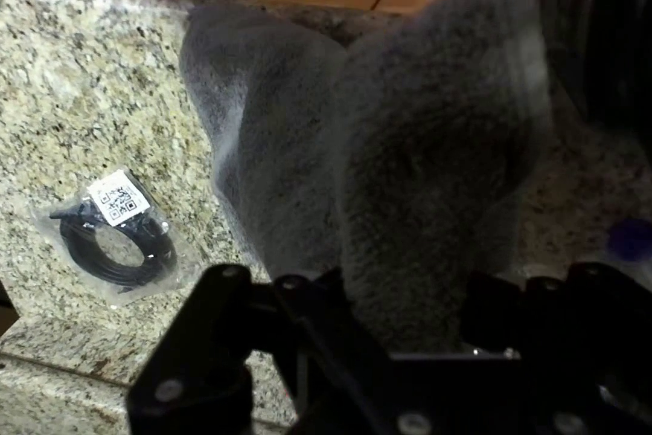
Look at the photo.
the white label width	4.6cm
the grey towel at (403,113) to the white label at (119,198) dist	43.8cm
